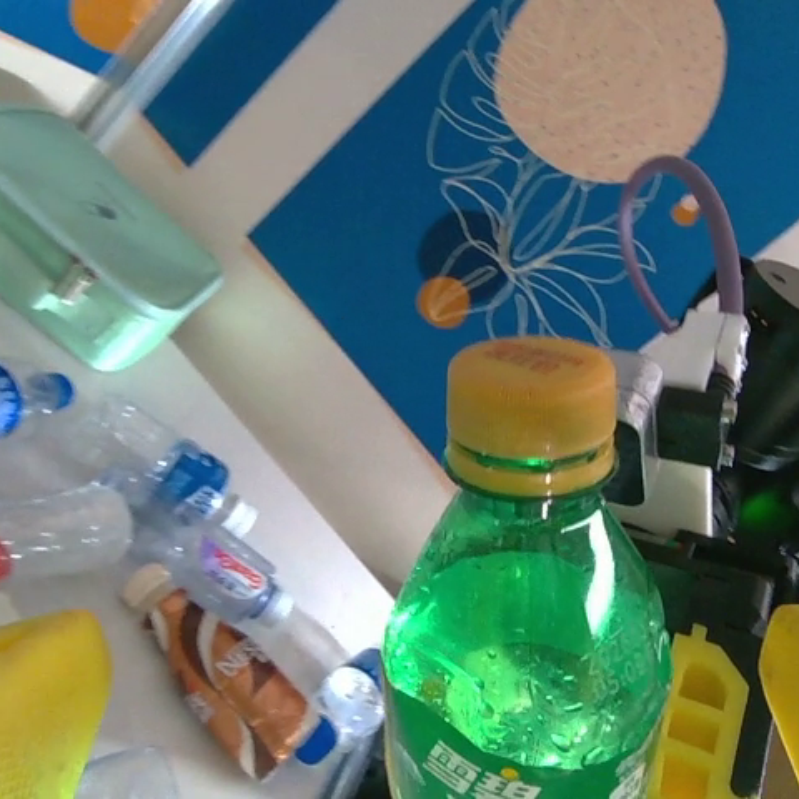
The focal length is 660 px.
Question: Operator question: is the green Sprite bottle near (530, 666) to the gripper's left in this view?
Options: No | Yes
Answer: No

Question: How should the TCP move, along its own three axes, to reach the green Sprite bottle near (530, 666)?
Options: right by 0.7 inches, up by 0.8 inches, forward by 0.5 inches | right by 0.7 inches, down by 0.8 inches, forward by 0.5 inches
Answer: right by 0.7 inches, down by 0.8 inches, forward by 0.5 inches

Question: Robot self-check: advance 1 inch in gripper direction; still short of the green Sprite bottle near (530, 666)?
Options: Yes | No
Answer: No

